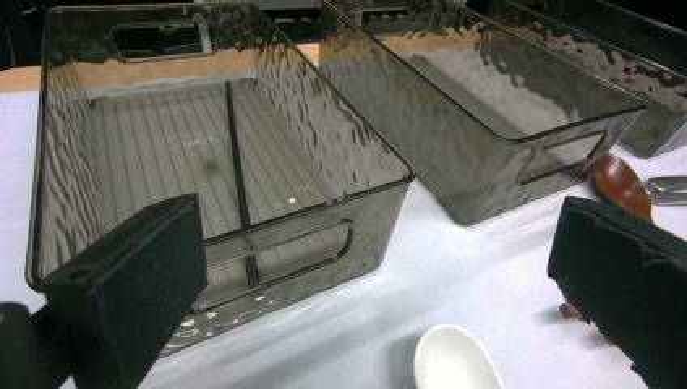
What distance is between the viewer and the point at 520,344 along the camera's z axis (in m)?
0.195

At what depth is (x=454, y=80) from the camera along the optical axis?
41.8 centimetres

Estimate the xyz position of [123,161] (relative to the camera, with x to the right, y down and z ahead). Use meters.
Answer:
(-0.164, -0.025, 0.261)

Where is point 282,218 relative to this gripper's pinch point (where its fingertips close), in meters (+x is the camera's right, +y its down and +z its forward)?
(-0.034, 0.002, 0.026)

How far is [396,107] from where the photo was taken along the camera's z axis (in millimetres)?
284

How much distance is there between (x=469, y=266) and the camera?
0.229 m

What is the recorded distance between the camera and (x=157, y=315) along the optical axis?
0.068 metres

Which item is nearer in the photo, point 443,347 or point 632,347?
point 632,347

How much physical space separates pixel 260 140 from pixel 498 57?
25.5 centimetres

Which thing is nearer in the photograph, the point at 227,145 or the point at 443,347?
the point at 443,347

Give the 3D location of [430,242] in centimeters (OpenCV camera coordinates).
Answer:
(5.9, 3.2, 24.1)

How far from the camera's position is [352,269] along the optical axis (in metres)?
0.202

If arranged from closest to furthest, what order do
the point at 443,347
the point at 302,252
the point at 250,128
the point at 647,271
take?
the point at 647,271
the point at 443,347
the point at 302,252
the point at 250,128

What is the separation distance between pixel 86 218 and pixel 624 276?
0.227m

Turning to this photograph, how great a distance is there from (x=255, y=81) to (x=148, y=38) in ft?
4.783

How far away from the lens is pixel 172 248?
7.2 cm

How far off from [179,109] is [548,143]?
0.296 m

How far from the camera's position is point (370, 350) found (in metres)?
0.184

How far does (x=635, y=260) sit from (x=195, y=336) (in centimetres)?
17.3

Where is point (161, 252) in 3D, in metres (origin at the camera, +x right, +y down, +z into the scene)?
(-0.036, 0.011, 0.068)

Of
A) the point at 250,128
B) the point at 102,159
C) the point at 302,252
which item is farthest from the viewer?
the point at 250,128

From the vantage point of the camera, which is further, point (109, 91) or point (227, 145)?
point (109, 91)

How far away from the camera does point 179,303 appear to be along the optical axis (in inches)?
2.94

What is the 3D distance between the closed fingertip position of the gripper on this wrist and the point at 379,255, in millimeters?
99

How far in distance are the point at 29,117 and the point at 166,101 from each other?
104 mm

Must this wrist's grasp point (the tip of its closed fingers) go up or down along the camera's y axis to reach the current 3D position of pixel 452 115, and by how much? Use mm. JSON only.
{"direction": "up", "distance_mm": 59}

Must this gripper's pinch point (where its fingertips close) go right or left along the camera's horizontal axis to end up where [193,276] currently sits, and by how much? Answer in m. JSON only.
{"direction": "left", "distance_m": 0.044}
